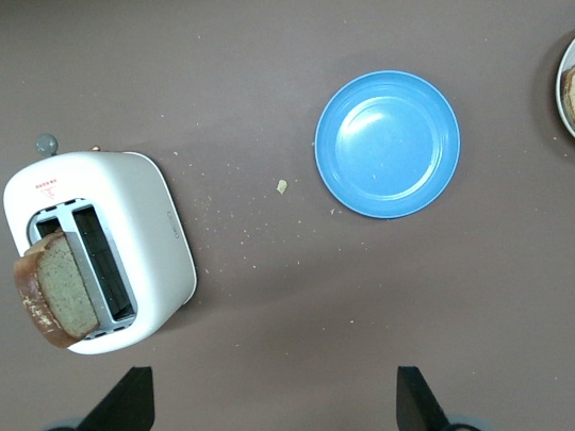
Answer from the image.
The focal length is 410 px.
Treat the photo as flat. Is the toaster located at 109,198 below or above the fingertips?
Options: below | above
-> above
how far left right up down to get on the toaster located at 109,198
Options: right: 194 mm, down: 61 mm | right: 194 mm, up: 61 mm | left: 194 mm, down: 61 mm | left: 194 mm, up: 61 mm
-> left: 194 mm, up: 61 mm
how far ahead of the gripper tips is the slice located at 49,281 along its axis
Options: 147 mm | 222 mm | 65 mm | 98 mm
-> 222 mm
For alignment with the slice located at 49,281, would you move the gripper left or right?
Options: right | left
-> left
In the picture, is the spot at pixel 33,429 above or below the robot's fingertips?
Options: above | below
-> below
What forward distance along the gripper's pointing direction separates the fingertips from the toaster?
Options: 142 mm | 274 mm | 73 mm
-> 274 mm
